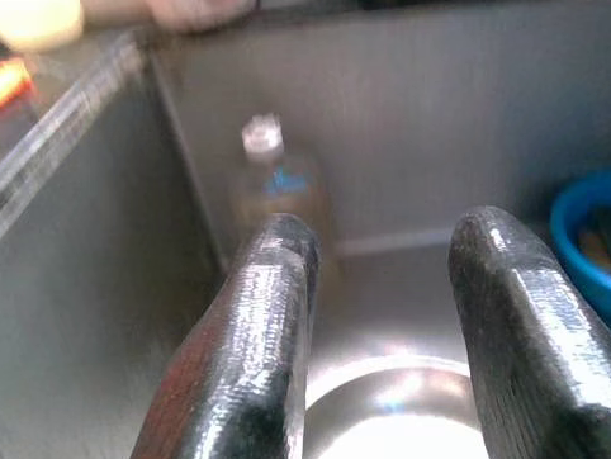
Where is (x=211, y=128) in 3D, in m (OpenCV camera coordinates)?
(-0.075, -0.082, 0.408)

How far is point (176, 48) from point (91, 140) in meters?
0.122

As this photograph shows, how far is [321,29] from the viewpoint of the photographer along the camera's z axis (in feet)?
1.189

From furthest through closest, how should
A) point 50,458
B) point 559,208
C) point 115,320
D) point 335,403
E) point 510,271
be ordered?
1. point 559,208
2. point 335,403
3. point 115,320
4. point 50,458
5. point 510,271

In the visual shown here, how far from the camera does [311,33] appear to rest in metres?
0.364

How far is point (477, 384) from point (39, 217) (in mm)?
213

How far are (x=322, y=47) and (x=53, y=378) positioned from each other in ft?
0.896

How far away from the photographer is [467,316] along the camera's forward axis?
0.280ft

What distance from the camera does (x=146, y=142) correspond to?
14.06 inches

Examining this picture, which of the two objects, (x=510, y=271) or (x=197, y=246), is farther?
(x=197, y=246)

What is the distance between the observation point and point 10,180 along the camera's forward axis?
230mm

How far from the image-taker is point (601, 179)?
41.8 cm

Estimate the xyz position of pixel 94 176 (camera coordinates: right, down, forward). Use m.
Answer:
(-0.115, -0.029, 0.284)

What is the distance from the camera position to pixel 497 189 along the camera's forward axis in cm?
43.9

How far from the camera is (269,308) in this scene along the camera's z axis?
0.216 ft

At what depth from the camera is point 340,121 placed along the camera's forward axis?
404mm

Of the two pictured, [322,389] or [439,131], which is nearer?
[322,389]

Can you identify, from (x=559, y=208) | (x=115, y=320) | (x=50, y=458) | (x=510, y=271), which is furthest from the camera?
(x=559, y=208)

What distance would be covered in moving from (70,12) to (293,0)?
0.569 feet

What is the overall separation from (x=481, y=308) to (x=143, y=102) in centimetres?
33.3

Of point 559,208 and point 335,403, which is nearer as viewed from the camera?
point 335,403

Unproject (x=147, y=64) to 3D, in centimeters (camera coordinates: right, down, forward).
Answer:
(-11.4, -12.1, 37.0)

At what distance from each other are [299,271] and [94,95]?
275 mm
